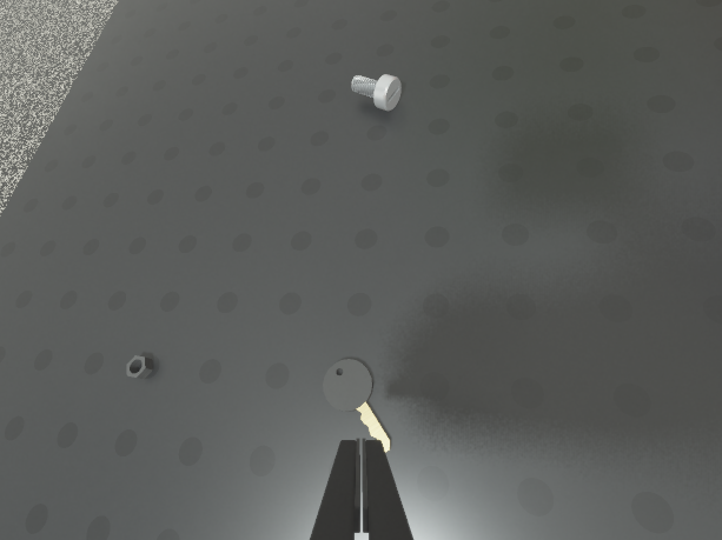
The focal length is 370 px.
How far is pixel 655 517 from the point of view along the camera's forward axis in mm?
149

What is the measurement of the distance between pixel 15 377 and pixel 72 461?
0.282ft

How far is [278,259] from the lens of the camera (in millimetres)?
245

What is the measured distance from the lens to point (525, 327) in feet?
0.630

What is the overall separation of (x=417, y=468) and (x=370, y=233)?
0.136 metres

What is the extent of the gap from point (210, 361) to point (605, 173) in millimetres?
262

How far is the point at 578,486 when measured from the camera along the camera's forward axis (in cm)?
15.9

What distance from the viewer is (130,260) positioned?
274 mm

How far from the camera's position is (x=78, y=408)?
23.0cm

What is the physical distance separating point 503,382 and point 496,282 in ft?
0.178

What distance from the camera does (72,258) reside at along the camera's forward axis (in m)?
0.289

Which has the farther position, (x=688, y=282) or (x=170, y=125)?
(x=170, y=125)

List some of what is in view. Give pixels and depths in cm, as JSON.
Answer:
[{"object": "bolt", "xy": [379, 90], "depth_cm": 26.2}, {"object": "key", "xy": [353, 394], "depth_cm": 19.3}, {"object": "nut", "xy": [136, 365], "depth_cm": 23.1}]

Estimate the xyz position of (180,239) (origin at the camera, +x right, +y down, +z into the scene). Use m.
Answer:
(-0.133, -0.022, 0.272)

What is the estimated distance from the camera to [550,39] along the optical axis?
27.4 cm

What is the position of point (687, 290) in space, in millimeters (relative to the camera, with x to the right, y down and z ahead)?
(161, 10, 183)
